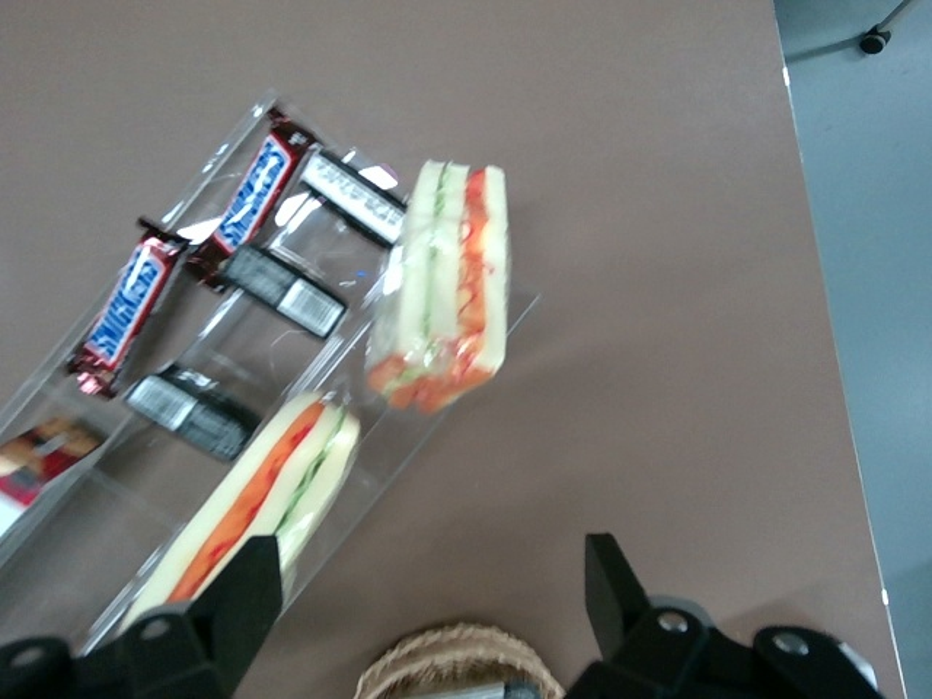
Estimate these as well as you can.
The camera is 49.7 cm above the table.
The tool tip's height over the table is 35.0 cm.
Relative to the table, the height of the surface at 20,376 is 0.0 cm.
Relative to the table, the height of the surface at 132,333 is 4.8 cm.
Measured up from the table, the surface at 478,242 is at 20.4 cm.
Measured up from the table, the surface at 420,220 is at 19.3 cm.
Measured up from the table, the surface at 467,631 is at 2.7 cm.
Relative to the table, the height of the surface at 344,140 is 0.0 cm.
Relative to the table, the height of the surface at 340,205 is 14.0 cm.
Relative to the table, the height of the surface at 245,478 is 19.8 cm.
